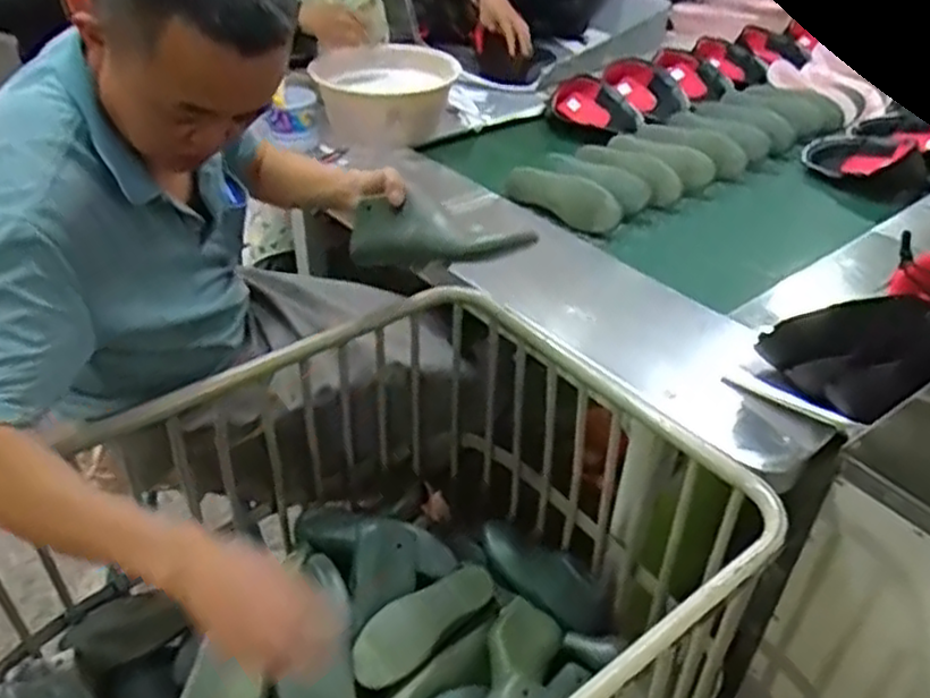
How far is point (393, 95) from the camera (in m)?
1.528
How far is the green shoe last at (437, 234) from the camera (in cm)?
101.5
